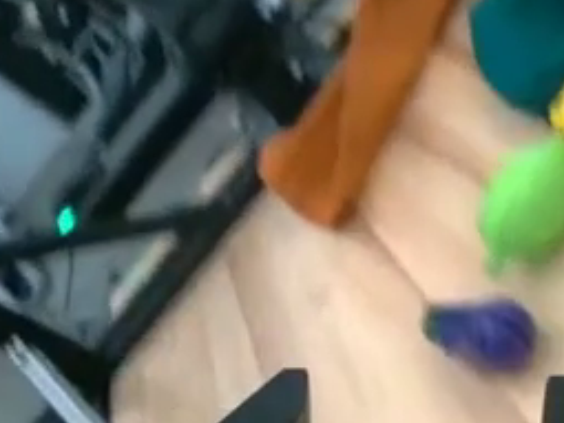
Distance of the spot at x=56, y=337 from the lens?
Approximately 77.3 centimetres.

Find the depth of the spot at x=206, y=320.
Maybe 68.3 centimetres.

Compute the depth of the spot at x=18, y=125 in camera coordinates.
Roughly 573.5 centimetres.

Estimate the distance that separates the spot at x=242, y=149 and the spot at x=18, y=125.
Just about 528.8 centimetres.

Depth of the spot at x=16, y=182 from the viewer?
573.6 centimetres from the camera.

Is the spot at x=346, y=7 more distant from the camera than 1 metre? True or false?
False

